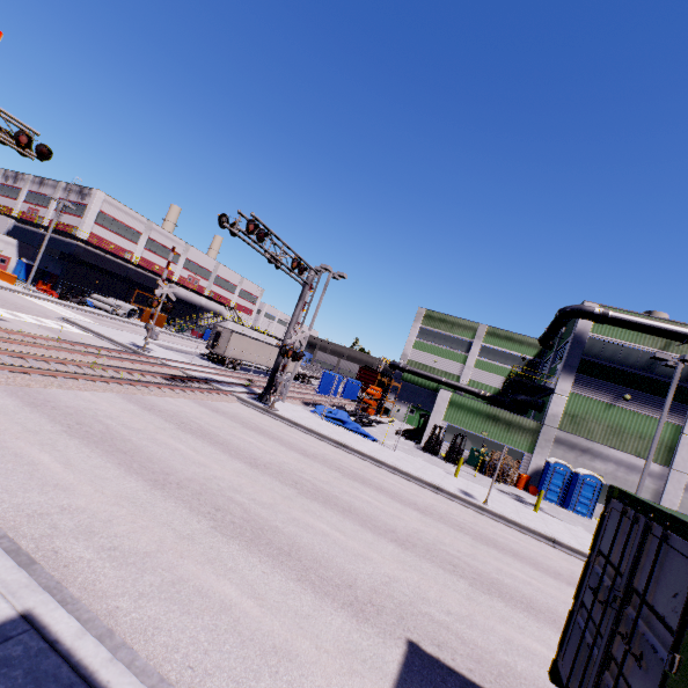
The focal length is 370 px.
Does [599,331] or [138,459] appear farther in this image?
[599,331]

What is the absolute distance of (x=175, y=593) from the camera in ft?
17.1

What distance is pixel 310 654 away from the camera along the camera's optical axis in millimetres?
4978

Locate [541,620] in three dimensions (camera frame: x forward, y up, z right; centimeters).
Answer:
(834, -635, 453)

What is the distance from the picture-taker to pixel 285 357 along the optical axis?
21.1 meters

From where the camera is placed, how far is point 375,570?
7888 millimetres

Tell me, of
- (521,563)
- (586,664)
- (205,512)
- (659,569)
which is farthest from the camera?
(521,563)

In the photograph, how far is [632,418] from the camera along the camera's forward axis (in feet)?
86.1

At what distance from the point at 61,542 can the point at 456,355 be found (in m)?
45.3

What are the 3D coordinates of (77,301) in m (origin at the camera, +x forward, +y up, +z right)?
(44.12, 4.94, -31.67)

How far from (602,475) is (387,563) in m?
25.3

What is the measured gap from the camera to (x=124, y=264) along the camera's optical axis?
5608 cm

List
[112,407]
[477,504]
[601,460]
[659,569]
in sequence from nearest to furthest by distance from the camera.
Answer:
[659,569]
[112,407]
[477,504]
[601,460]

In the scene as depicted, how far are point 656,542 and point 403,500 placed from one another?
37.0ft

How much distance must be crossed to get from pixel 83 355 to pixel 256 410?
29.0ft

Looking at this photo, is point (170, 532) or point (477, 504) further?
point (477, 504)

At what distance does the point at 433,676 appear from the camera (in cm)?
539

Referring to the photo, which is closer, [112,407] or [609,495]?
[609,495]

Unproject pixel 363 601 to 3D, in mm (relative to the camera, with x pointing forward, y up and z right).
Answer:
(6608, -4689, 347)

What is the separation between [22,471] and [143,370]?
570 inches

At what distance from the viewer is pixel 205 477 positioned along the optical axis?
946cm

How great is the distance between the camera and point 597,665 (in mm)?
3487

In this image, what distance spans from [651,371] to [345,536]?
28.3 metres
